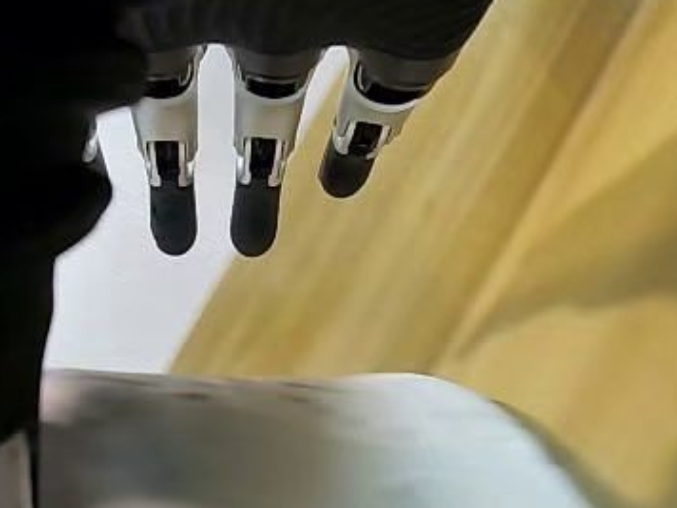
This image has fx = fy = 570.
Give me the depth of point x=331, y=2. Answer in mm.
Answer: ~70 mm.
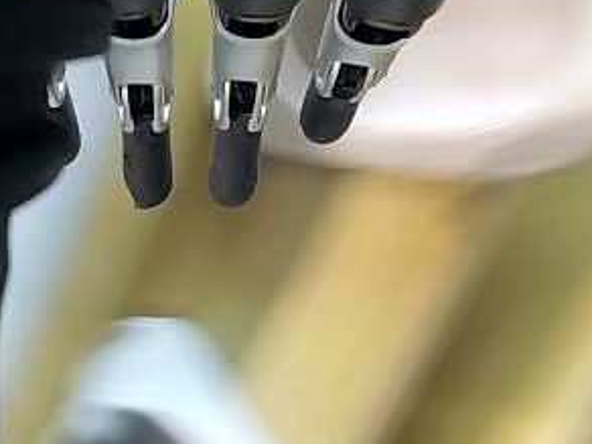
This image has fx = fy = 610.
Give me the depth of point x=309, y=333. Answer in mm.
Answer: ~294 mm.
